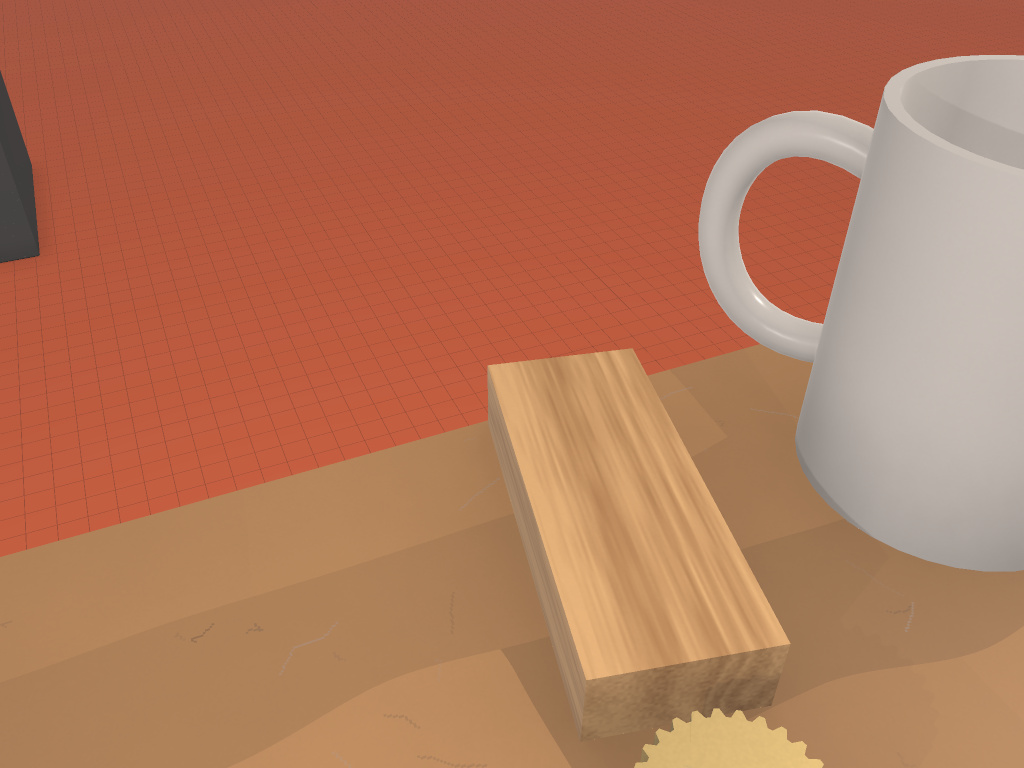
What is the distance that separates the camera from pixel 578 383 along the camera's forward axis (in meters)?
0.221

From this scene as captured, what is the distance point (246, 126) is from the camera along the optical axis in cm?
269.7

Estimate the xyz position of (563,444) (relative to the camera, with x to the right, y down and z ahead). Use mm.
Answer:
(11, 13, 204)

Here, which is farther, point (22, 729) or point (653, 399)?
point (653, 399)

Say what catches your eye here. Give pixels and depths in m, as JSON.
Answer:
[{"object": "mug", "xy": [906, 309], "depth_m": 0.179}]

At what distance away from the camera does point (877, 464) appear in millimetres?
198

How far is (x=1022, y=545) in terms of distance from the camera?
0.640 feet

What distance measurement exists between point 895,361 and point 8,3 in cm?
432.3

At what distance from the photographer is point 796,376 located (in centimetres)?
25.5

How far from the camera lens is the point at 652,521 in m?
0.185

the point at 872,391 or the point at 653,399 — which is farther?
the point at 653,399

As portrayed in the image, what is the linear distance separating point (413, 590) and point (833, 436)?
0.100 metres

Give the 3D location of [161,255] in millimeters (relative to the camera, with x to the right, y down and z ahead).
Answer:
(-800, -293, 2102)

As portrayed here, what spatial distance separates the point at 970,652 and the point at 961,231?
84mm

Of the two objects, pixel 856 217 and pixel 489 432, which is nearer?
pixel 856 217

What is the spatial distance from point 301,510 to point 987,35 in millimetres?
3932

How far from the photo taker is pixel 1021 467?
182mm

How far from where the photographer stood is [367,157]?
8.309 feet
